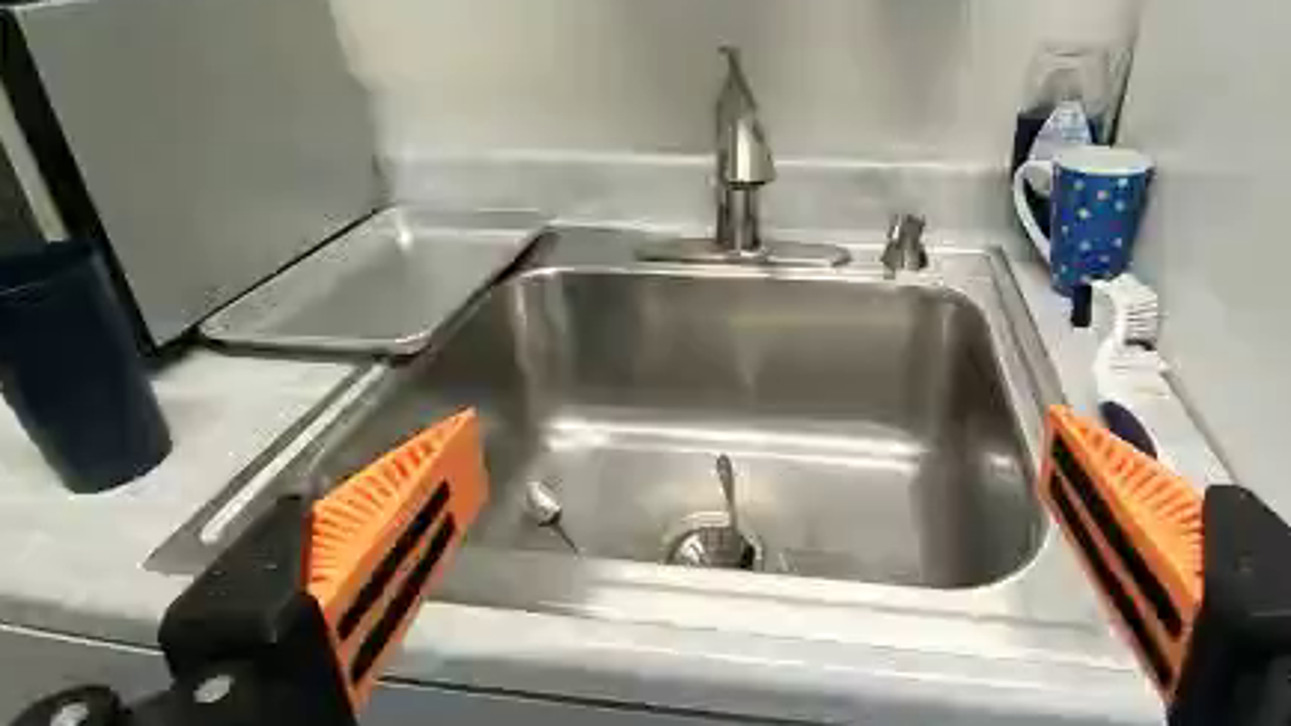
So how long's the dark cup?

0.178 meters

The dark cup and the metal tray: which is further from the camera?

the metal tray

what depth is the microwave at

0.636 meters

